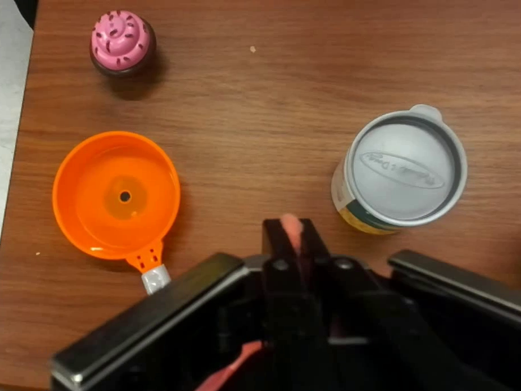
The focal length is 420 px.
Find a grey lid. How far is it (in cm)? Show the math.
Location: (403, 170)
Endpoints: (373, 120), (440, 215)
Size in pixels = √((440 − 373)² + (215 − 120)²) = 116 px
Actual size ≈ 6.6 cm
Distance = focal length × actual size ÷ size in pixels = 420 × 6.6 ÷ 116 = 23.9 cm
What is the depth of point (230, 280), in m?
0.117
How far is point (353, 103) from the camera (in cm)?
30.9
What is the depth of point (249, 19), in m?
0.331
